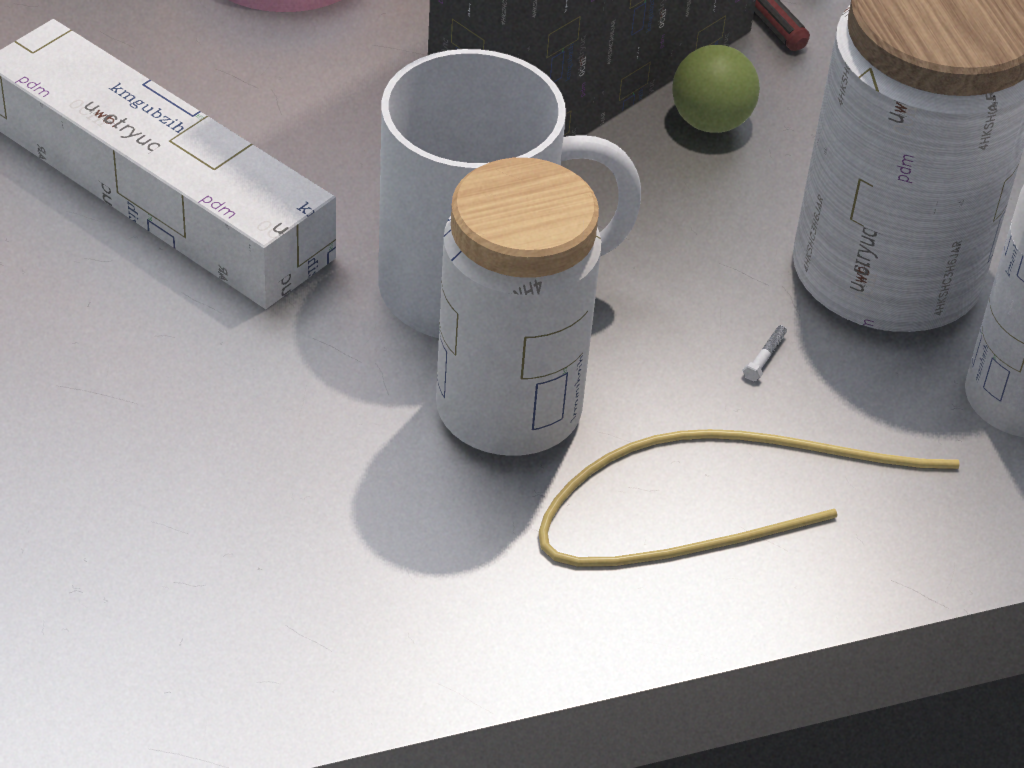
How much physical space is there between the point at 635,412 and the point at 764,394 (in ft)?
0.20

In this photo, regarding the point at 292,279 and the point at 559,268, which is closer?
the point at 559,268

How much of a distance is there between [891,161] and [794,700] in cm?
46.5

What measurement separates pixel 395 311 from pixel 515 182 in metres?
0.14

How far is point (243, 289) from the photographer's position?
40.71 inches

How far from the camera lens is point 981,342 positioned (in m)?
1.00

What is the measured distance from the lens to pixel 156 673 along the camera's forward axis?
35.09 inches

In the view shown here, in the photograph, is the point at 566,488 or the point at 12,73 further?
the point at 12,73

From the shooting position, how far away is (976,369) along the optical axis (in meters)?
1.00

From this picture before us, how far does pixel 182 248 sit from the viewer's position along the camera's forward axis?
3.445ft

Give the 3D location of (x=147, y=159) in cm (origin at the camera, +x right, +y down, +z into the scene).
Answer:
(-16.5, -10.2, 103.8)

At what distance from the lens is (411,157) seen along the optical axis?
37.74 inches

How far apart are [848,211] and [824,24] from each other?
0.23 meters

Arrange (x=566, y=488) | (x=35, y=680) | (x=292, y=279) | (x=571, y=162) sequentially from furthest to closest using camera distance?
1. (x=571, y=162)
2. (x=292, y=279)
3. (x=566, y=488)
4. (x=35, y=680)

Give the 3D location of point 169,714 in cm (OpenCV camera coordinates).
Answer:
(-13.1, 12.7, 87.9)

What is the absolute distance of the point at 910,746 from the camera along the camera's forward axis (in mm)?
565

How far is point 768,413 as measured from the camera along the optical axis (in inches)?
39.58
